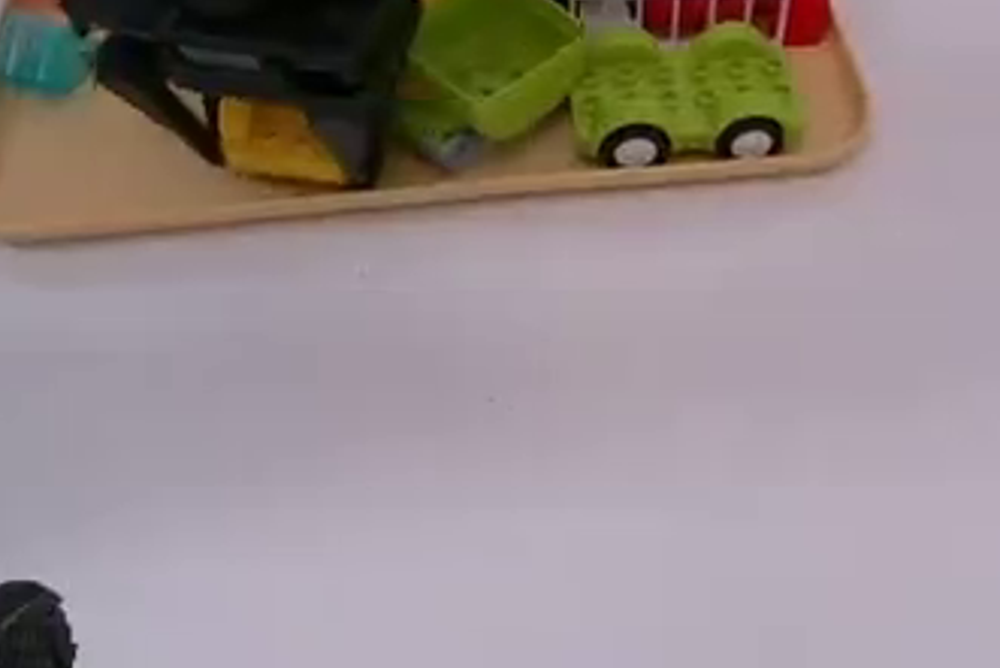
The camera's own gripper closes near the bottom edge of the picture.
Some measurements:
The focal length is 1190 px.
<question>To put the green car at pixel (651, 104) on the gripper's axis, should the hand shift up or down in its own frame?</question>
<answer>down</answer>
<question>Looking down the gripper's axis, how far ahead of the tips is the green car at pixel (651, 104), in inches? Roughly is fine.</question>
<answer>15 inches</answer>
